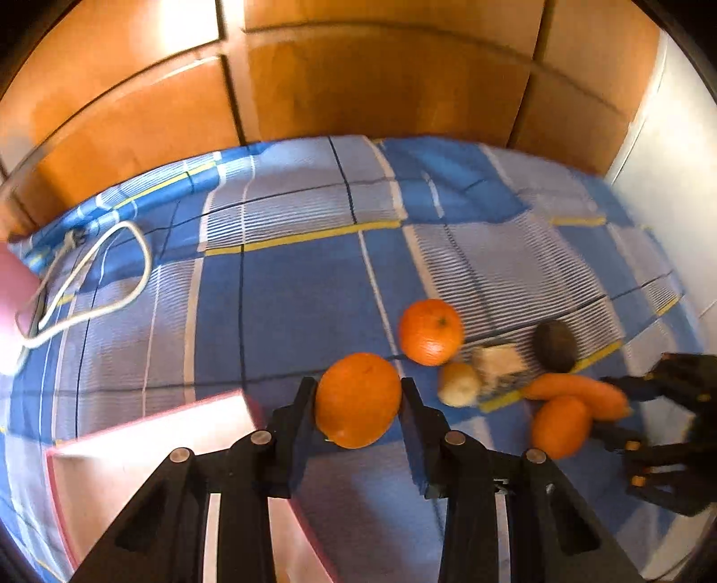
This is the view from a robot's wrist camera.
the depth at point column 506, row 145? 0.332 m, roughly.
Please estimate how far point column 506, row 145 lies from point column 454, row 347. Best guess: 0.388 m.
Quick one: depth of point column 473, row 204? Point column 473, row 204 sits about 0.241 m away.
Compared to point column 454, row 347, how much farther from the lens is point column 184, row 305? Around 0.029 m, I think.
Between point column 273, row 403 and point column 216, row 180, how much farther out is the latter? Approximately 0.114 m.
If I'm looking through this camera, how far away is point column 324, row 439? Somewhere near 0.142 m.
